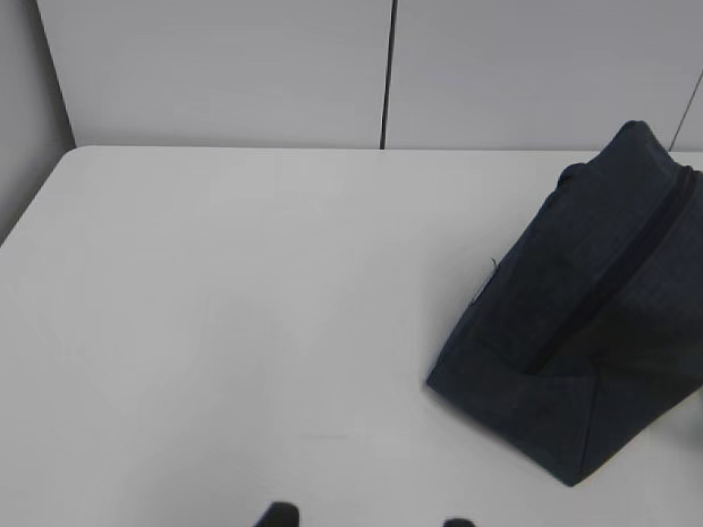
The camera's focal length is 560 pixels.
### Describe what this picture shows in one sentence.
A dark cloth item that looks like a bag or pouch lies at the right of a table with upright panels behind it.

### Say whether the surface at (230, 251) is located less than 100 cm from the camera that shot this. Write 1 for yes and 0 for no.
1

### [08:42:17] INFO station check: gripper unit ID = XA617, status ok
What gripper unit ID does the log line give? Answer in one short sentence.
The gripper unit ID is XA617.

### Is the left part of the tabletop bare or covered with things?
The left part of the tabletop is bare.

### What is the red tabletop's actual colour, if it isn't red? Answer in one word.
White

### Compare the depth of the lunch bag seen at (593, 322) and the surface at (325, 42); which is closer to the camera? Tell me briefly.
Going with the lunch bag seen at (593, 322).

